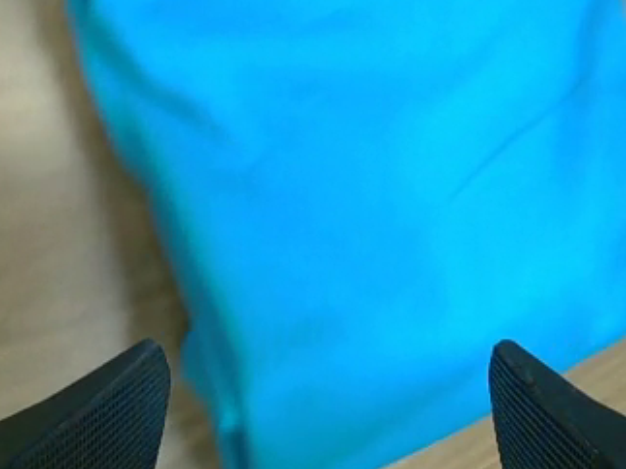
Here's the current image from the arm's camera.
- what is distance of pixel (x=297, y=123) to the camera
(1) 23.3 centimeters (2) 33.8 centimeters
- (1) 23.3 centimeters
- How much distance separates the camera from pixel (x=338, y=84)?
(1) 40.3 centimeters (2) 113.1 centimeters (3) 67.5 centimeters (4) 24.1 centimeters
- (4) 24.1 centimeters
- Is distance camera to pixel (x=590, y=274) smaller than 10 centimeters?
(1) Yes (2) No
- (2) No
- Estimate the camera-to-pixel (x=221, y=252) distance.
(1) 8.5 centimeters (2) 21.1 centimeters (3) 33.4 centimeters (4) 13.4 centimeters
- (2) 21.1 centimeters
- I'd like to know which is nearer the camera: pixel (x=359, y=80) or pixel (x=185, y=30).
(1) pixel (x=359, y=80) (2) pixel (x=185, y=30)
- (2) pixel (x=185, y=30)
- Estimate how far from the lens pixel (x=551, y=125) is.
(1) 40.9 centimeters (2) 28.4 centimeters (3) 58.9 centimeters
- (2) 28.4 centimeters
